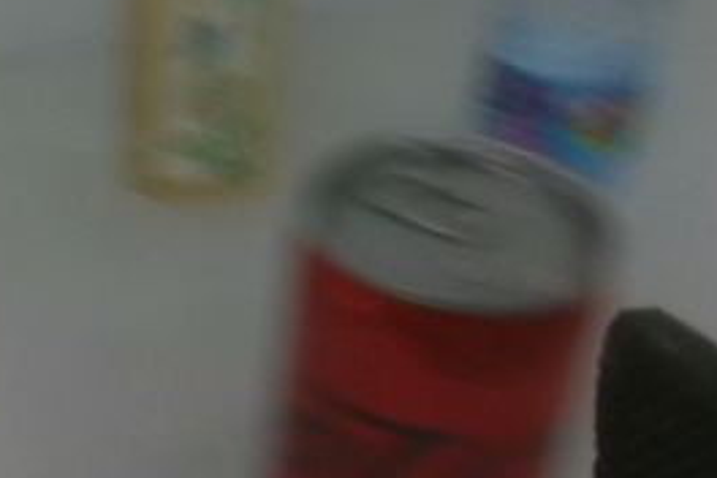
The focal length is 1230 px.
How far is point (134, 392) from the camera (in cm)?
39.2
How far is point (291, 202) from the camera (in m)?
0.495
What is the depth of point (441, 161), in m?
0.229
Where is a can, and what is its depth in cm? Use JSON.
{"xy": [454, 259], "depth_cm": 20.1}
